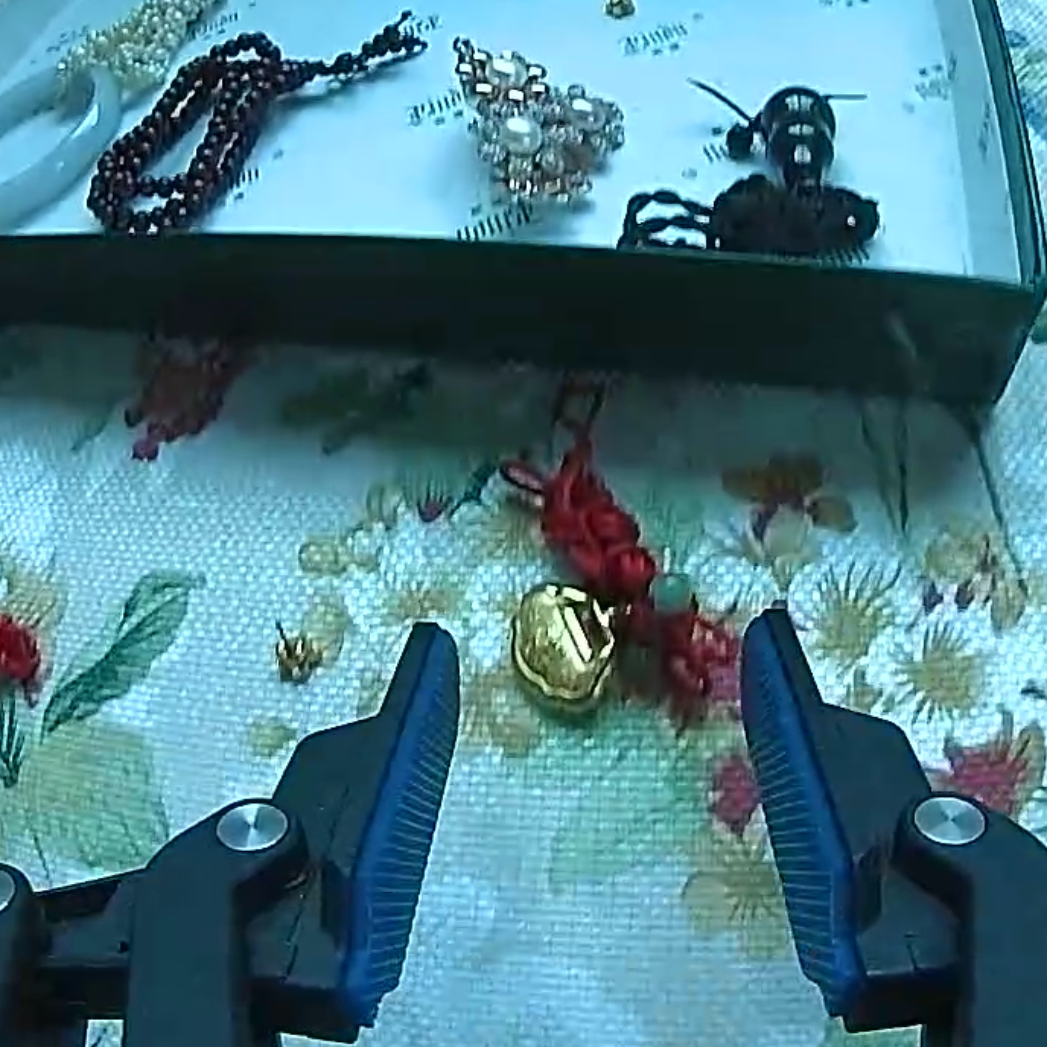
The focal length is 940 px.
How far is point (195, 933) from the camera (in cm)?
6.1
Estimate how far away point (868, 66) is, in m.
0.223
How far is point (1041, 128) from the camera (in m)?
0.208
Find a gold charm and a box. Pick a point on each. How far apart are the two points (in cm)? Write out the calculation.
Gold charm: pixel (565, 644), depth ≈ 14.4 cm
Box: pixel (425, 297), depth ≈ 16.7 cm
Offset in the image plane ≈ 6.3 cm
Depth offset = 16.7 − 14.4 = 2.3 cm
Straight-line distance = √(offset in the image plane² + depth offset²) = √(6.3² + 2.3²) = 6.7 cm
